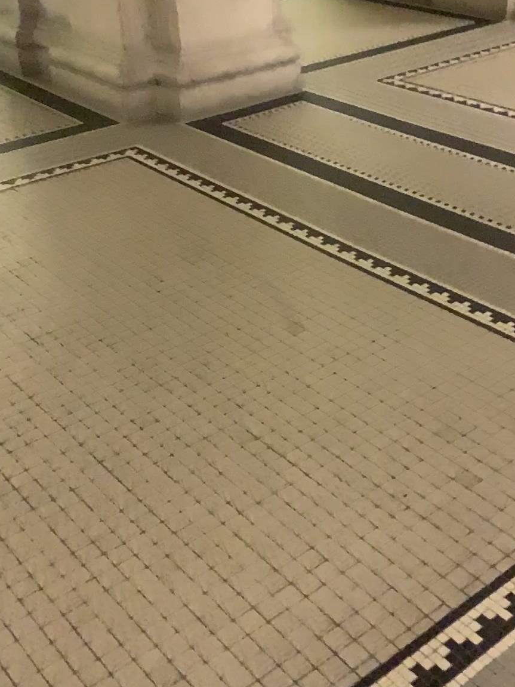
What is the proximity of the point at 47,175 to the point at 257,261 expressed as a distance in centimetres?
121

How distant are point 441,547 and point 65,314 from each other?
1.37 metres

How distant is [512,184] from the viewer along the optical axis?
3389 millimetres

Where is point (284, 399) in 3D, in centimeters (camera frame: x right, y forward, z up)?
(7, 231, -14)

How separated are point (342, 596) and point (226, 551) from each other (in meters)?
0.26

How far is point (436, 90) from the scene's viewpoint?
4.42 metres

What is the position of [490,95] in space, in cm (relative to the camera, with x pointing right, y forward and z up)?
(108, 431, 116)

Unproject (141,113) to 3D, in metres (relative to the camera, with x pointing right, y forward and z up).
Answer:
(-0.53, 4.31, 1.05)

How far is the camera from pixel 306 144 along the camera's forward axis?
3895mm

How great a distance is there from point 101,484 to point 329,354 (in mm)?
713

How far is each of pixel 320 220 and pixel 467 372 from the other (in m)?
1.05

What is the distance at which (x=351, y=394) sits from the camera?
91.0 inches

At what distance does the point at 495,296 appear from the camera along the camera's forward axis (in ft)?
8.79

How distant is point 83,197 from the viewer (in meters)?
3.53

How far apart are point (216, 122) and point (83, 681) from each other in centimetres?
301

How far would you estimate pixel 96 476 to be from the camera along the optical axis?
2.11 metres

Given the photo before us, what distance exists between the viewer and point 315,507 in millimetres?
1965

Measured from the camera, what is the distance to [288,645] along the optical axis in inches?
65.4
